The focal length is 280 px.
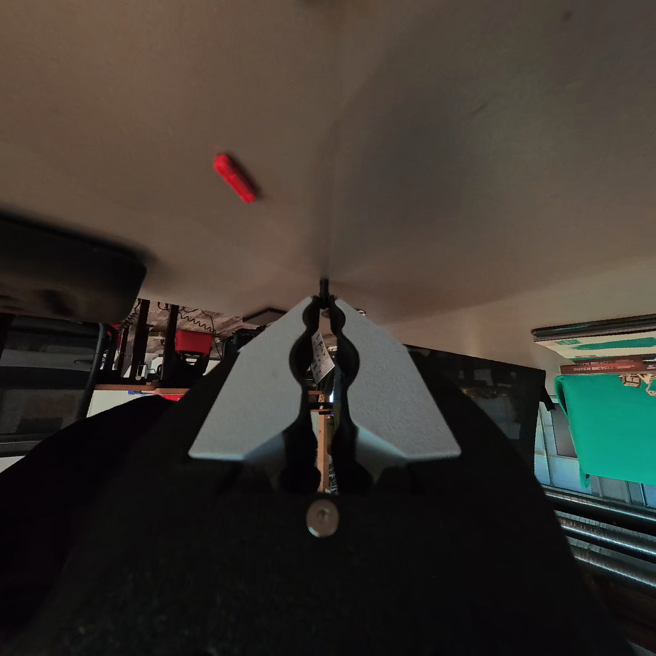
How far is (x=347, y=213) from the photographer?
9.8cm

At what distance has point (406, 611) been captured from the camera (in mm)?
40

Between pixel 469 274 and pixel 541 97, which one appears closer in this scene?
pixel 541 97

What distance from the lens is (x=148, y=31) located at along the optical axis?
0.161 ft

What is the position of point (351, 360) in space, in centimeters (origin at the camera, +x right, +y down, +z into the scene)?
(0.8, 1.1, 9.8)

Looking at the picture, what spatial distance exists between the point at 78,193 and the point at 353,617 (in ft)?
0.427

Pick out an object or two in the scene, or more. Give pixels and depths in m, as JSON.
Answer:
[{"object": "small black pin", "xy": [324, 285], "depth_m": 0.153}, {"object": "table", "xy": [461, 142], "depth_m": 0.070}]

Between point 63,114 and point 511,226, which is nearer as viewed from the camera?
point 63,114

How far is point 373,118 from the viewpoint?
0.064 meters

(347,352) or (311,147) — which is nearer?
(311,147)

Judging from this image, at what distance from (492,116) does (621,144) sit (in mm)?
38

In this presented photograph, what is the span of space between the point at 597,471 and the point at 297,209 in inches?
39.72

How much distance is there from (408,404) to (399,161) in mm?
67

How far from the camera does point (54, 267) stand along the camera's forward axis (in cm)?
10.9

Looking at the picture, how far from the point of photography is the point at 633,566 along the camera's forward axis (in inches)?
131.28

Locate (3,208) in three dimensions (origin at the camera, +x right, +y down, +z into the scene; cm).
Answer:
(-11.4, -4.2, 9.7)

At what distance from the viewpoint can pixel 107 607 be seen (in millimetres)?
40

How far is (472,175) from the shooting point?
80mm
